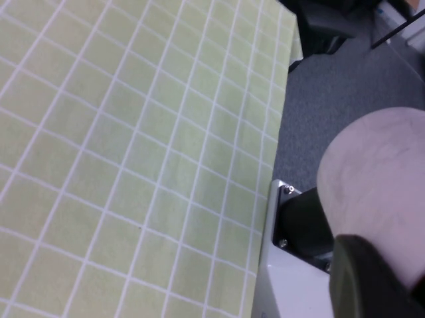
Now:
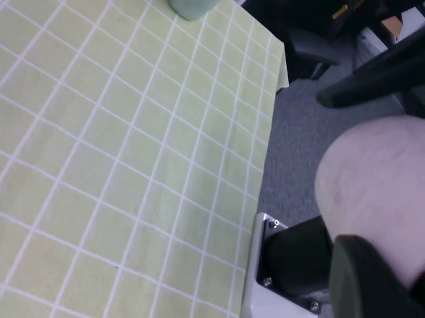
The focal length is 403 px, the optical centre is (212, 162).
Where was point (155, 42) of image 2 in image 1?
[167, 17]
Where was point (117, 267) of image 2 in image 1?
[140, 228]
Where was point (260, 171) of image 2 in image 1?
[275, 141]
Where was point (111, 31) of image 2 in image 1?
[125, 8]
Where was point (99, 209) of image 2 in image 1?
[122, 175]
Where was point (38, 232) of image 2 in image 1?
[67, 195]
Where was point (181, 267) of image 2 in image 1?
[200, 229]
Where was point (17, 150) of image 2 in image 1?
[43, 120]
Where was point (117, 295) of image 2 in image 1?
[142, 253]
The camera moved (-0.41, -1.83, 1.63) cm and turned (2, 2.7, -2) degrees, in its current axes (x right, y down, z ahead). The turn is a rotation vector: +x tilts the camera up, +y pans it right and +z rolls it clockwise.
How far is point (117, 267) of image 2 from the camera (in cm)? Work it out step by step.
In image 1: (140, 228)
Lens distortion: small
With the camera's turn undone = (140, 228) rotated by (-2, -2.7, 2) degrees = (117, 240)
Parallax in y = 240 − 267 = -27 px
Pixels from centre = 240 − 162 = 78 px
Depth = (focal length × move down − pixels from centre × move ahead) / parallax = (403 × (-1.83) − 78 × 1.63) / (-27) = (-737.49 − 127.14) / (-27) = -864.63 / (-27) = 32.0 cm
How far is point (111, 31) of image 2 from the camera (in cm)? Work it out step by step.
In image 1: (125, 8)
Lens distortion: small
With the camera's turn undone = (125, 8) rotated by (-2, -2.7, 2) degrees = (111, 19)
Parallax in y = 19 − 31 = -12 px
Pixels from centre = 19 − 162 = -143 px
Depth = (focal length × move down − pixels from centre × move ahead) / parallax = (403 × (-1.83) − (-143) × 1.63) / (-12) = (-737.49 − (-233.09)) / (-12) = -504.4 / (-12) = 42.0 cm
